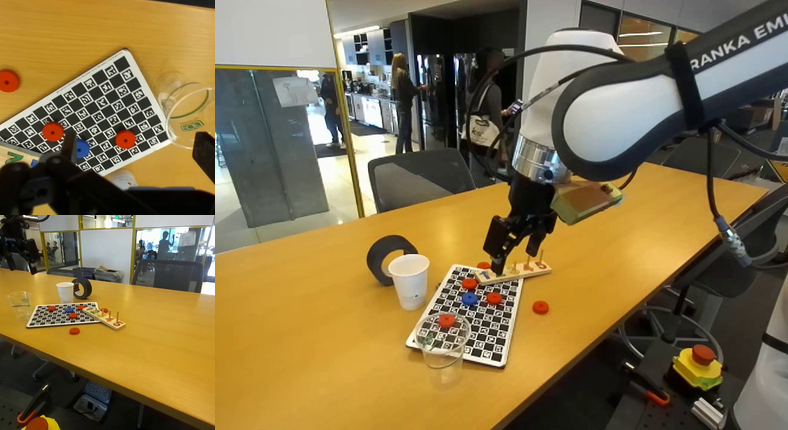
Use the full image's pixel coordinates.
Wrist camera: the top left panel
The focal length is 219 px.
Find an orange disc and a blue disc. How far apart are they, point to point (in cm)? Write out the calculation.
Orange disc: at (7, 79), depth: about 34.1 cm
Blue disc: at (83, 146), depth: about 39.9 cm
Difference in the image plane: about 16.3 cm
Depth difference = 39.9 - 34.1 = 5.8 cm
Distance = sqrt(difference in the image plane^2 + depth difference^2) = sqrt(16.3^2 + 5.8^2) = 17.3 cm
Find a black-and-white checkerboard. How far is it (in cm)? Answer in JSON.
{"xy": [94, 104], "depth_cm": 37.3}
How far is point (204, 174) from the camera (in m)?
0.49
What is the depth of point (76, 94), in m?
0.36
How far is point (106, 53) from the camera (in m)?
0.34
